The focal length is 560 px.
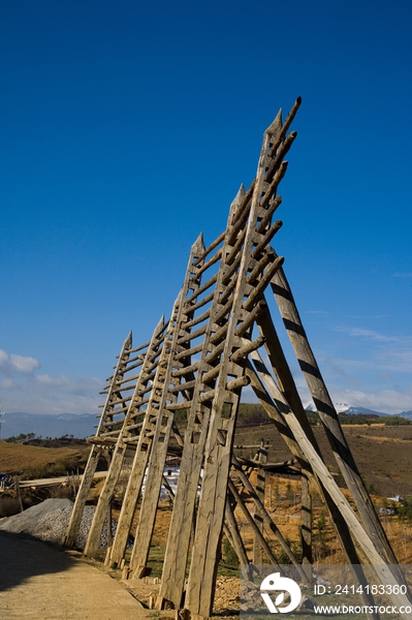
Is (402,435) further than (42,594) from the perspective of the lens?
Yes

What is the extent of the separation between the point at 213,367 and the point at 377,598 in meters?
4.29

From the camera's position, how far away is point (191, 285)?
935 cm

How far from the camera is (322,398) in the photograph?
17.0ft

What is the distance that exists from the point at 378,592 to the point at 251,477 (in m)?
25.1

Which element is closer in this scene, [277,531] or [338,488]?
[338,488]

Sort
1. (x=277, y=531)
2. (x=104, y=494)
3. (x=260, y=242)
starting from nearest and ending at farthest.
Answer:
(x=260, y=242) < (x=277, y=531) < (x=104, y=494)

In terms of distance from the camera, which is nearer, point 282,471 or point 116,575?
point 116,575

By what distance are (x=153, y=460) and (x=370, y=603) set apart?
3.81 metres

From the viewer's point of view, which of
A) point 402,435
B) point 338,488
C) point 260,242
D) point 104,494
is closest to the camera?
point 338,488

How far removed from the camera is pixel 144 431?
9303 mm

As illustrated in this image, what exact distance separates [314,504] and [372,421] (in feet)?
179

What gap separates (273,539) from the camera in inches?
669

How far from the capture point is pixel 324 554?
14.1 metres

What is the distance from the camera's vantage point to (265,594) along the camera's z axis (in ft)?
24.8

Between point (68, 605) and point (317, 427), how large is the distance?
48.7 meters

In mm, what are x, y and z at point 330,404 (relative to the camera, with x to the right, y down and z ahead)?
(1176, 892, 5228)

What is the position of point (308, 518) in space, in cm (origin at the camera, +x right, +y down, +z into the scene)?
(190, 388, 1029)

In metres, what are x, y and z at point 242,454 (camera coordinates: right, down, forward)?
(2.85, 11.39, 43.67)

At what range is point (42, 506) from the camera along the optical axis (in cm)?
1489

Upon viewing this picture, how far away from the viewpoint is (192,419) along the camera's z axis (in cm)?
658

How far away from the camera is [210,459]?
208 inches

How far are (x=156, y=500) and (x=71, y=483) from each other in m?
18.6
